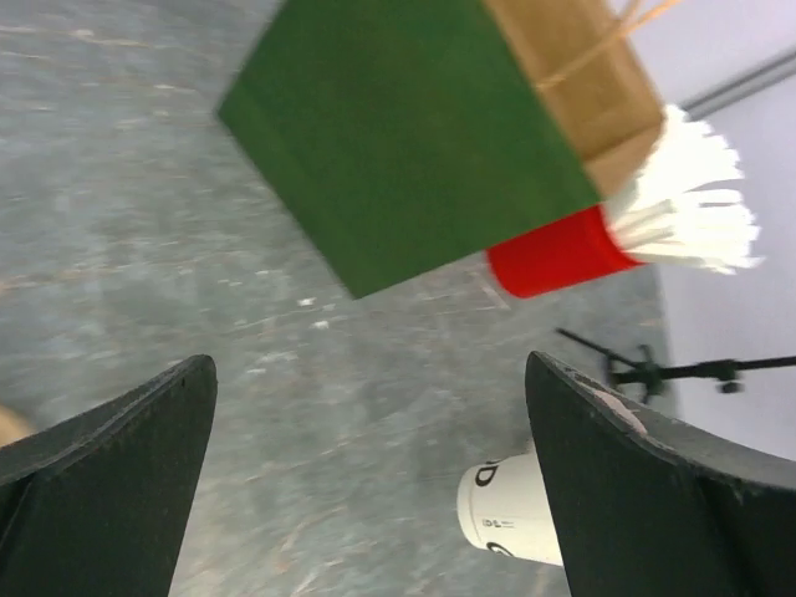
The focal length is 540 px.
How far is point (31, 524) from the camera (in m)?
0.069
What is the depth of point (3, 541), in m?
0.064
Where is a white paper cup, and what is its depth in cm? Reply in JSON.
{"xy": [504, 506], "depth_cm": 36.2}
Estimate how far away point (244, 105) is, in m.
0.435
